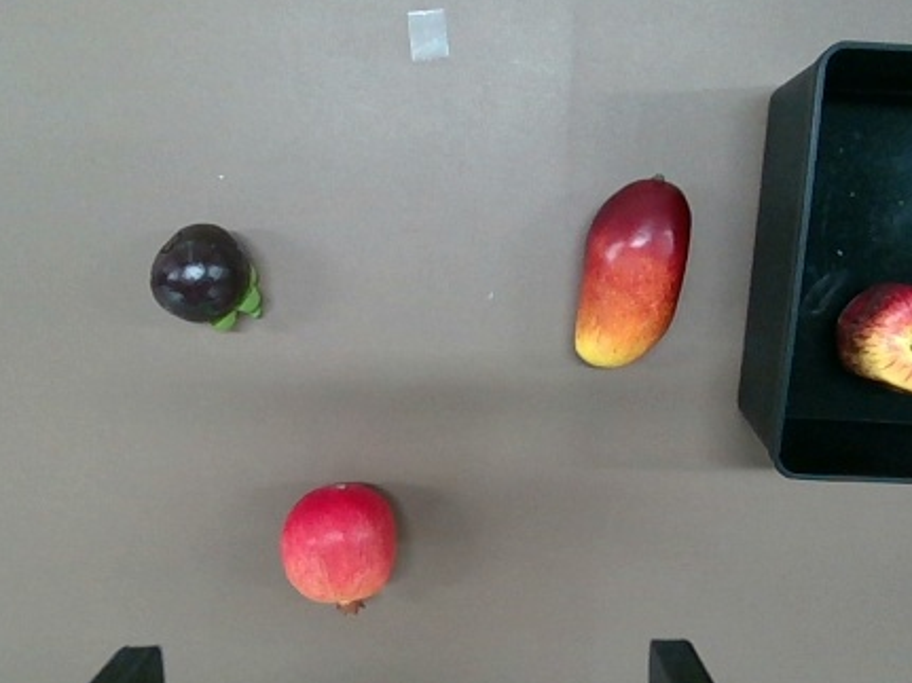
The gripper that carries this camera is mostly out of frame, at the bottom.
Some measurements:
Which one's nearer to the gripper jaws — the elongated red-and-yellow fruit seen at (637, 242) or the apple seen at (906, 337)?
The elongated red-and-yellow fruit
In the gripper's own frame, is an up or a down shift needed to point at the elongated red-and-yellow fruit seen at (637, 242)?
Up
